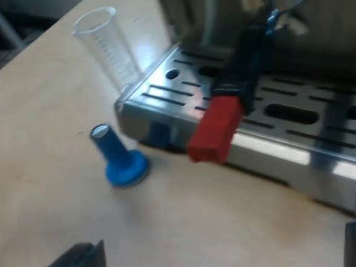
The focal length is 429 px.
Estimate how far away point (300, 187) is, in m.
0.393
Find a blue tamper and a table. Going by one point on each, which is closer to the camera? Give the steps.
Blue tamper: at (119, 159), depth ≈ 47.0 cm
Table: at (216, 230), depth ≈ 41.5 cm
Comparison: 41.5 < 47.0
Closer: table
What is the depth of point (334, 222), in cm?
38.5
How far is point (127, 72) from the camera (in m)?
0.565
